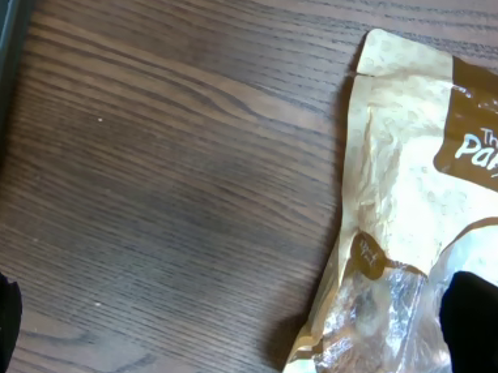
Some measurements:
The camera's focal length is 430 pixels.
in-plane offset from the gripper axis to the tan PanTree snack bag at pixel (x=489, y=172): right: 5 inches and down: 1 inch
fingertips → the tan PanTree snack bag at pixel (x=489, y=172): 6 inches
